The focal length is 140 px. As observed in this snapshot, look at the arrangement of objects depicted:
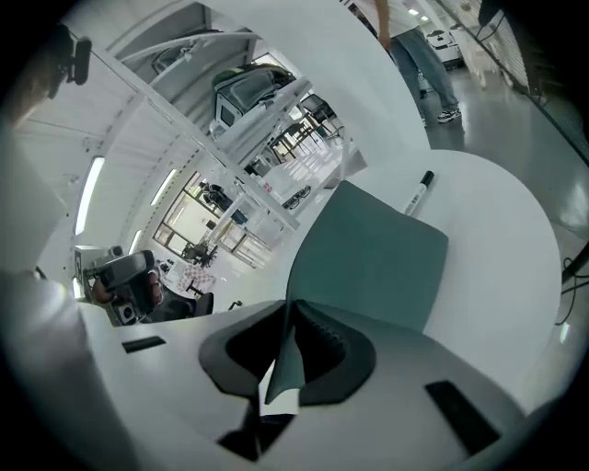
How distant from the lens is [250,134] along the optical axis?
731mm

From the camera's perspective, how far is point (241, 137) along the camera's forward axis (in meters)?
0.622

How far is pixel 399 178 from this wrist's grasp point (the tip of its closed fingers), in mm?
305

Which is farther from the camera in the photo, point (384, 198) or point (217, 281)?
point (217, 281)

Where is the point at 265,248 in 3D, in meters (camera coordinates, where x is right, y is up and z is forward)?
(-0.454, -0.273, 2.149)

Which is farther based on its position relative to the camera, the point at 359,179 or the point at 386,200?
the point at 359,179

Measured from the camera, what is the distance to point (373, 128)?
0.402m

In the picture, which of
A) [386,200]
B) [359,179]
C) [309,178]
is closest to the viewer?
[386,200]

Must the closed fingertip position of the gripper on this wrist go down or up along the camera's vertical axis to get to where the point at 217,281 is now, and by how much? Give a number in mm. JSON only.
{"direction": "down", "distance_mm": 995}

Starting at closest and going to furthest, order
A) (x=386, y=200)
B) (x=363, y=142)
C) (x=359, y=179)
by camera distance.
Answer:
(x=386, y=200)
(x=359, y=179)
(x=363, y=142)

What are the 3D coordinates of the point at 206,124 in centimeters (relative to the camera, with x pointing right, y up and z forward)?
(-74.2, 90.5, 88.5)

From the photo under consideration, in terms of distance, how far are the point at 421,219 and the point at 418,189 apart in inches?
2.44

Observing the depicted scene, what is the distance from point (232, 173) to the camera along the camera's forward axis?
1.455 feet

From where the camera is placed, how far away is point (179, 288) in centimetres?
225.0

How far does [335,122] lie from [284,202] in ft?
9.251

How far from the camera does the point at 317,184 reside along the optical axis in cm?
63.1

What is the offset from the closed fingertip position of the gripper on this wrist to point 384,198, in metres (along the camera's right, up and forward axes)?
(0.182, 0.118, 0.133)

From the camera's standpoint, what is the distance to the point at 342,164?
0.595 meters

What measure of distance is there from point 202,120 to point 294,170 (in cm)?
85.6

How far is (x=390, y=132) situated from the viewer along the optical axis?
1.217ft

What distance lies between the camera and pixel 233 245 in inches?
69.07

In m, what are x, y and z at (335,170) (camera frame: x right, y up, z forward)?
(0.196, 0.290, 0.617)

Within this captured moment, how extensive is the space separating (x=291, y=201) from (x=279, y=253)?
124.6 centimetres

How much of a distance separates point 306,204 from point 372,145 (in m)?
0.383

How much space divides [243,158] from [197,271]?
8.269 ft

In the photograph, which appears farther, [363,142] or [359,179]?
[363,142]
